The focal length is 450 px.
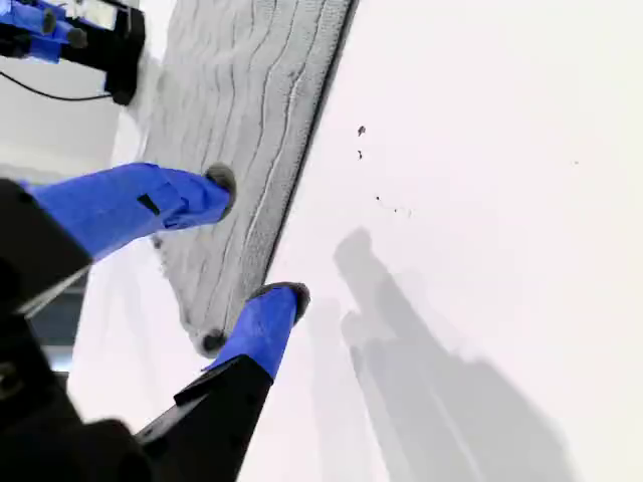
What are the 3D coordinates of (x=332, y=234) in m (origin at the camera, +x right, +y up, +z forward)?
(0.003, 0.002, 0.168)

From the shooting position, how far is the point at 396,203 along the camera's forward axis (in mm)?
142

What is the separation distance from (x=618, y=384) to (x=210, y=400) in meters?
0.08

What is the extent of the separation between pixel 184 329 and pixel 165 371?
0.04 m

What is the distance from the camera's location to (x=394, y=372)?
0.442ft

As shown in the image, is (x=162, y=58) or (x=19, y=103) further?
(x=19, y=103)

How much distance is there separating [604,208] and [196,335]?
21.9 cm

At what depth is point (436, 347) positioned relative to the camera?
123 mm

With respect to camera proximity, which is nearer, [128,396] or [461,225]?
[461,225]

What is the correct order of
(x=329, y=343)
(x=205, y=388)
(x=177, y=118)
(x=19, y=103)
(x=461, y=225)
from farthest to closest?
(x=19, y=103)
(x=177, y=118)
(x=329, y=343)
(x=461, y=225)
(x=205, y=388)

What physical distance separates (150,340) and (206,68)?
201mm

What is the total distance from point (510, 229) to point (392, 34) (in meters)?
0.08

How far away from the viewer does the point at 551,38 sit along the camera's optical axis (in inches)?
4.18

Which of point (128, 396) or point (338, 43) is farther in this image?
point (128, 396)

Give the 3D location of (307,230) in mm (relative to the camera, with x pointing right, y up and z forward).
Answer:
(-7, 4, 182)

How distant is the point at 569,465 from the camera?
9.3cm

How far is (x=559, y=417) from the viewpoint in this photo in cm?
9.6

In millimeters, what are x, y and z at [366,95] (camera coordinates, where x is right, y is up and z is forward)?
(14, 51, 161)

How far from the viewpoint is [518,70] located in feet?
0.37

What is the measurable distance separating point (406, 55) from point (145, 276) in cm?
30.6

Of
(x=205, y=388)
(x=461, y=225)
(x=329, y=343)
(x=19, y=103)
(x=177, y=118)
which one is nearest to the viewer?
(x=205, y=388)

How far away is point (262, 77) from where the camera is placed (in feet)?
0.72

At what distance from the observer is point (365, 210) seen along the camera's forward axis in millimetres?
154
